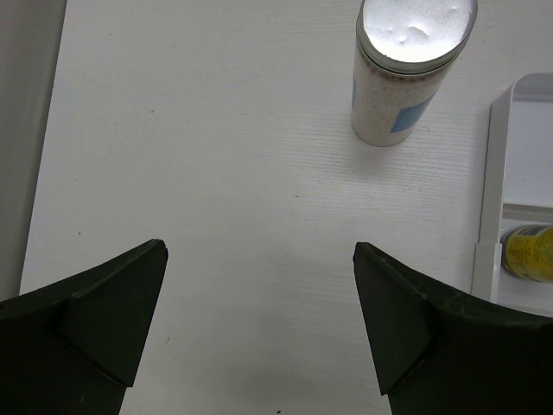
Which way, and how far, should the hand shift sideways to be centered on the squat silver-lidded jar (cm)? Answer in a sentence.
I need to move sideways to line up with the squat silver-lidded jar, and the move is 7.6 centimeters right.
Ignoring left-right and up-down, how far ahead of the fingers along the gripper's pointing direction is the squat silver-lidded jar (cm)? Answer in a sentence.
For the fingertips to be even with the squat silver-lidded jar, the arm must advance 9.4 centimeters.
